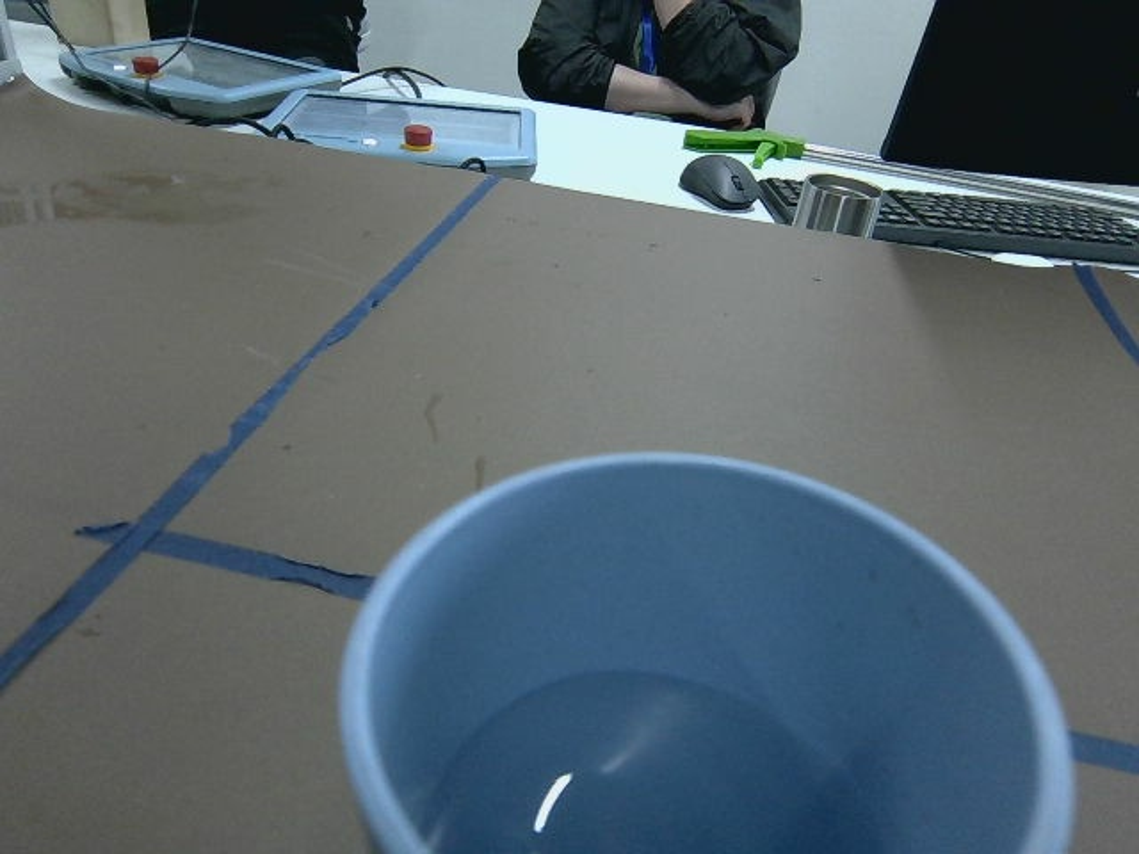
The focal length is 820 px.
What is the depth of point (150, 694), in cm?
21.1
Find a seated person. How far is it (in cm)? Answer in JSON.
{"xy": [659, 43], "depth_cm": 141.4}
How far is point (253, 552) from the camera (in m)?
0.257
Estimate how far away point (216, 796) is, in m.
0.191
